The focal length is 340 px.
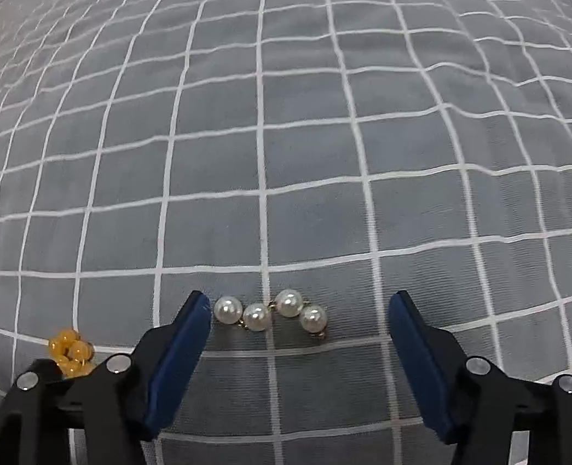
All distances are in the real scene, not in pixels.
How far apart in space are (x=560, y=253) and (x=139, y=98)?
25.7cm

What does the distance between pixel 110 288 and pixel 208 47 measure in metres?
0.161

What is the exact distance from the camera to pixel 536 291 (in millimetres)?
126

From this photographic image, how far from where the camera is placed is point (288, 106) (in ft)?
0.567

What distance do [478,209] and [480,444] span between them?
0.399 feet

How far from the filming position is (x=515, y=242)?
135mm

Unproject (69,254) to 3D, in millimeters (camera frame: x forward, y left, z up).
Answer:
(154, 116, -13)

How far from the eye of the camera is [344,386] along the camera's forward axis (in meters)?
0.123

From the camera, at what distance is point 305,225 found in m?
0.150

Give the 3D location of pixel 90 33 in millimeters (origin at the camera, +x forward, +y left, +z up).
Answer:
(230, 182, 177)

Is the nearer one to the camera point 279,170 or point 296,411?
point 296,411

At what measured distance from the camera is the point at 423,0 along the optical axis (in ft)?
0.660

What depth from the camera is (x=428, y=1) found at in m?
0.200

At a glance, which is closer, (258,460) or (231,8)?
(258,460)

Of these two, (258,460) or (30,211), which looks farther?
(30,211)

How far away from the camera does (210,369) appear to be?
0.130 metres

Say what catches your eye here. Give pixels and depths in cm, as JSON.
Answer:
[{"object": "bedspread", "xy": [322, 104], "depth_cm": 17.2}]
